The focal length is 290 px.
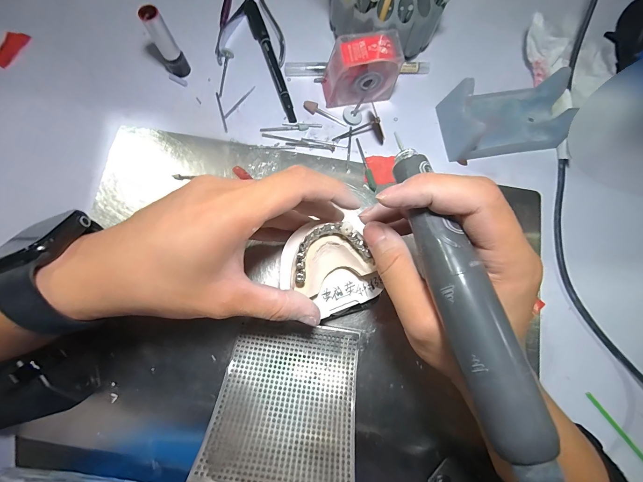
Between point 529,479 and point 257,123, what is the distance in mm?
299

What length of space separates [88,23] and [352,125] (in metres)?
0.30

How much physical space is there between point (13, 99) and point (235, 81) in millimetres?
223

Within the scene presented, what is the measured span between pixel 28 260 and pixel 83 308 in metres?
0.03

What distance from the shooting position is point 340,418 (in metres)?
0.20

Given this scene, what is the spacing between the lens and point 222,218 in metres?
0.14

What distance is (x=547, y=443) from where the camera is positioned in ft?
0.36

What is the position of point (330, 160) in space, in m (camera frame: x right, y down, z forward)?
(0.008, -0.076, 0.271)

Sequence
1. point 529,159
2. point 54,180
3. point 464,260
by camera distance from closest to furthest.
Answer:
point 464,260
point 529,159
point 54,180

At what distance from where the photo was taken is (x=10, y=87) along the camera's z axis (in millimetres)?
285

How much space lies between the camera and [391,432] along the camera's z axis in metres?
0.22

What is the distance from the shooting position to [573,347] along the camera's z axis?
0.787 feet

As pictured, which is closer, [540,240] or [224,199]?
[224,199]

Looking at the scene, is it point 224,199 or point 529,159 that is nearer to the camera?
point 224,199

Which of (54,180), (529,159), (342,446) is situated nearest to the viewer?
(342,446)

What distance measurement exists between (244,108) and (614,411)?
1.376 feet

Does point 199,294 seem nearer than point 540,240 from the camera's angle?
Yes

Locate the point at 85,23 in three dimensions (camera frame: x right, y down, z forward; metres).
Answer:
(-0.250, -0.230, 0.304)

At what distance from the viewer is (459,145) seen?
258 mm

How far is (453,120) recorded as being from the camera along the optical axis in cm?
26.1

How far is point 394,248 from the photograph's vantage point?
6.48 inches

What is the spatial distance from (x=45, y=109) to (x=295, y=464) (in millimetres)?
406

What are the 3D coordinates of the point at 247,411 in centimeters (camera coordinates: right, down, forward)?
(-5.2, 12.0, 20.2)
